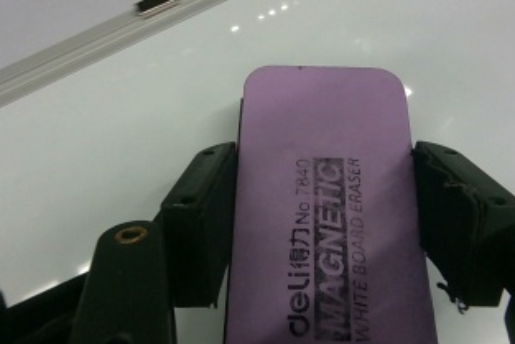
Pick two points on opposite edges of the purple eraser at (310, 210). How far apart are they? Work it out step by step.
True size ≈ 4.3 cm
Edges: (237, 210), (417, 210)
Apparent size = 417 - 237 = 180 px
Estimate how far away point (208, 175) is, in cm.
7.8
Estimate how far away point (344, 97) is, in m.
0.098
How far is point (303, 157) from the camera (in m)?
0.090
